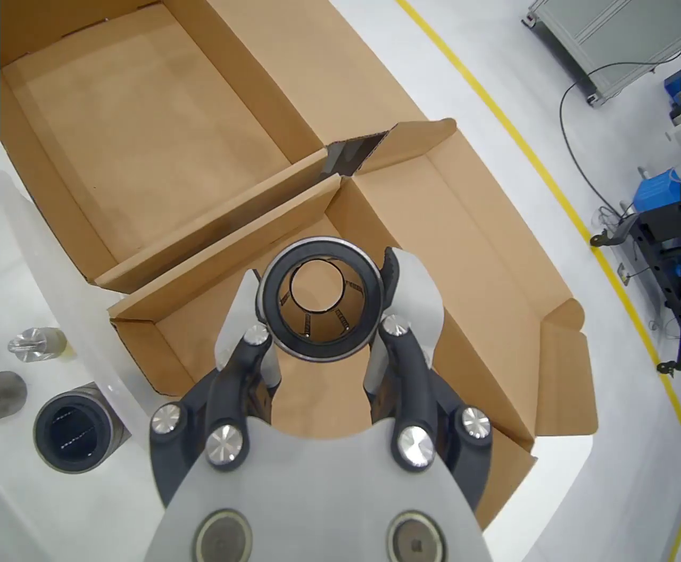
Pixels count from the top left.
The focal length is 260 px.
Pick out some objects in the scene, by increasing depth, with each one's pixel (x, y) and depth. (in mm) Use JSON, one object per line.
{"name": "small silver metal cylinder", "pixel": [77, 429], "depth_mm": 151}
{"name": "open cardboard box", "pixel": [140, 147], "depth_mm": 255}
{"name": "open cardboard box", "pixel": [512, 345], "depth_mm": 288}

